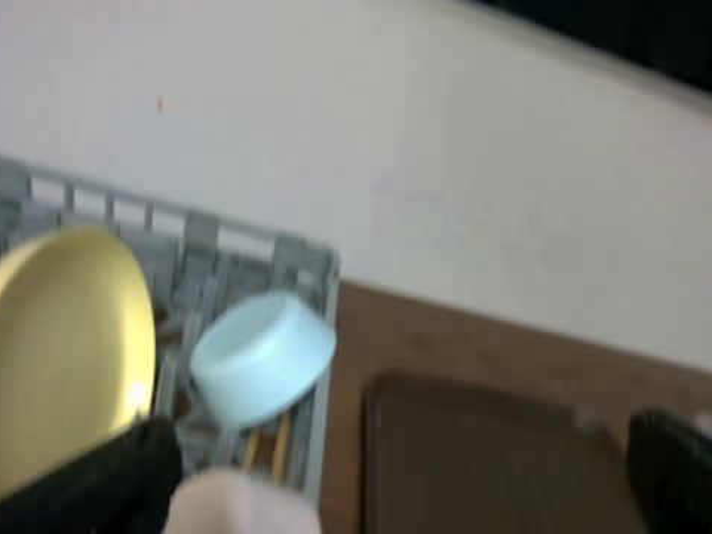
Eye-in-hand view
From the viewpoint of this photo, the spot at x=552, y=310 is 68.3 centimeters away.
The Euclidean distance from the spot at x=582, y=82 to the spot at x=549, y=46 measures 5.7 centimeters.
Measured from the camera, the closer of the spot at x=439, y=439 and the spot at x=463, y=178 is the spot at x=439, y=439.
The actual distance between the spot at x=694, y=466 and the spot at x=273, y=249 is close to 47.9 centimeters.
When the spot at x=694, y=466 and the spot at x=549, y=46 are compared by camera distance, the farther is the spot at x=549, y=46.
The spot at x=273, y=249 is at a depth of 52.3 centimeters.
